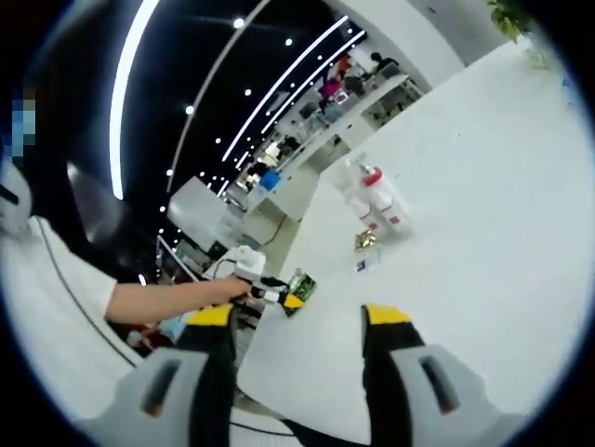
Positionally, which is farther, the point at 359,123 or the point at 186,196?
the point at 186,196

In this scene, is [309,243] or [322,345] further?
[309,243]

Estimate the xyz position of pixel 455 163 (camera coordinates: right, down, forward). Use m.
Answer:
(0.346, -0.128, 0.315)

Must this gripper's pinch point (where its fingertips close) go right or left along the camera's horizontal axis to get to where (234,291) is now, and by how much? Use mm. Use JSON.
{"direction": "left", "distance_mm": 159}

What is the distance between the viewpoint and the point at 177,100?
6.873 ft

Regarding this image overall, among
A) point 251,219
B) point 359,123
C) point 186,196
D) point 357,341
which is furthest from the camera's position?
point 186,196

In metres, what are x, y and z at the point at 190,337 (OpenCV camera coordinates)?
(-0.050, 0.053, 0.066)

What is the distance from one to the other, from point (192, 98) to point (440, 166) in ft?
11.282

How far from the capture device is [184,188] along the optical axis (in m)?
4.267

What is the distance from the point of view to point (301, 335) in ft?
1.206

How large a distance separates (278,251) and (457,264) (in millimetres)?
3037

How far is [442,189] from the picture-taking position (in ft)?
1.035

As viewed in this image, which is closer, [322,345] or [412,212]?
[322,345]

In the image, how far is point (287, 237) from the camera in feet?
10.641

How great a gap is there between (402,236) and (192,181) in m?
5.211

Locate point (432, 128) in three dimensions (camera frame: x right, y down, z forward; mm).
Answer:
(433, -298, 469)

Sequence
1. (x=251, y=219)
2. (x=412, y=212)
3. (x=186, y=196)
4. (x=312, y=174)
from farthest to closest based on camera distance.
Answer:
(x=186, y=196) > (x=251, y=219) > (x=312, y=174) > (x=412, y=212)

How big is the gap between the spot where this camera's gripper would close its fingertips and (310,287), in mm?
353

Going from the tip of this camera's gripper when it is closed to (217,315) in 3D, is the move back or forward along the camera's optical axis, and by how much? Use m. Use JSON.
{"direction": "back", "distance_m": 0.037}

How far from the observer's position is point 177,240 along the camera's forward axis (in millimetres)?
4422

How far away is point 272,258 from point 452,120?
304.7 centimetres

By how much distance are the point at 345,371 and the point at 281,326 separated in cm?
25.0

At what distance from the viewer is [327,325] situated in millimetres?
336

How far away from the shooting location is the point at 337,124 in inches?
108.07

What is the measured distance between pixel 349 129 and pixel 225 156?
3975 mm

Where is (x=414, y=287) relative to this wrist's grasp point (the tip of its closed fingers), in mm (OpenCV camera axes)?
(165, 46, 121)

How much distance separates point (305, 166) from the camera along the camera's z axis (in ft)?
9.196
